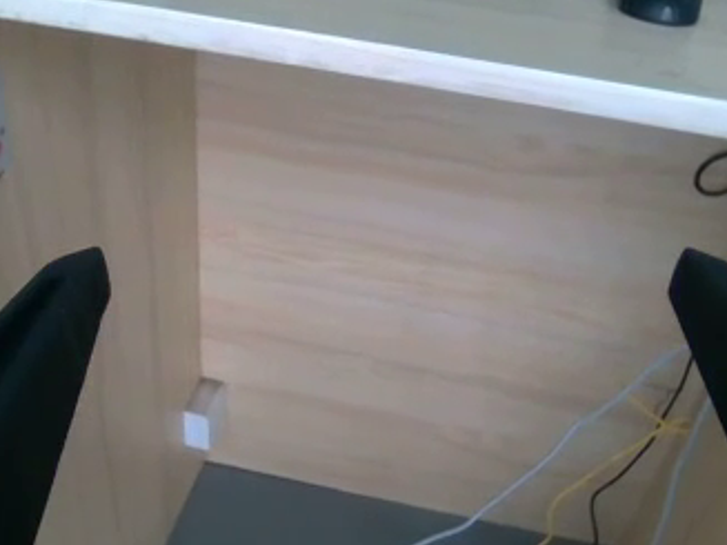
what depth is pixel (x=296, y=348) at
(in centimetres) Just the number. 102.2
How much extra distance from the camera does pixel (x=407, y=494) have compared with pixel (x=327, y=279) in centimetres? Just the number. 20.6
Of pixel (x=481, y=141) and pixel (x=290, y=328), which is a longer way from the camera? pixel (x=290, y=328)
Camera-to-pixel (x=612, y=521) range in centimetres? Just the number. 108.6
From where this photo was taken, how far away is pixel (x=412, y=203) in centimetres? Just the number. 87.0
